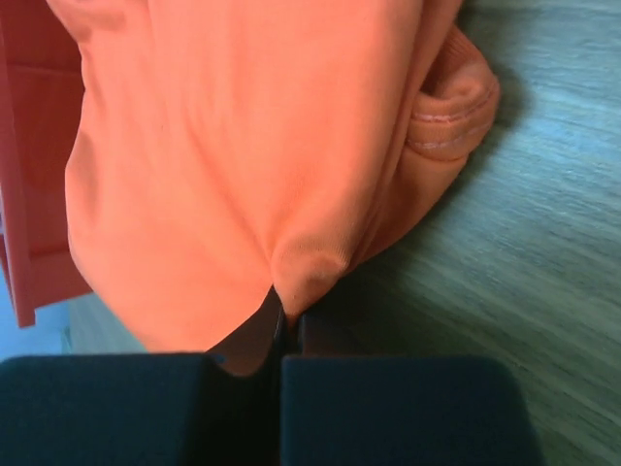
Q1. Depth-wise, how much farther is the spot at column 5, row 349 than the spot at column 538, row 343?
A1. 52.2 cm

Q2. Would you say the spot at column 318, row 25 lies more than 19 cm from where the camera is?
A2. no

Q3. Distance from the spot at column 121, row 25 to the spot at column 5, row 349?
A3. 66.0 cm

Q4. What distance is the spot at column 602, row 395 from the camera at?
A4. 8.6 cm

